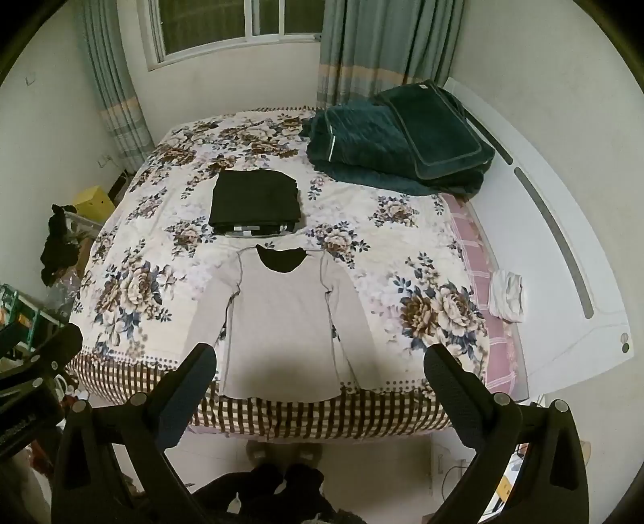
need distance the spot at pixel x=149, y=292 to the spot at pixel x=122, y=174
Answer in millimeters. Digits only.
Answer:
1712
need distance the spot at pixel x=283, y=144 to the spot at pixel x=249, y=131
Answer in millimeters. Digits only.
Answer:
232
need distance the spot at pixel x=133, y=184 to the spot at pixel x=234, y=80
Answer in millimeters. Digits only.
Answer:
1078
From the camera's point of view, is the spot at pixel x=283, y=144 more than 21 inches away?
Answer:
Yes
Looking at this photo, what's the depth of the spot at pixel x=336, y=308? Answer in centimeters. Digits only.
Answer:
64.3
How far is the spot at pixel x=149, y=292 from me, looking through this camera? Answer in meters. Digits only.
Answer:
0.623
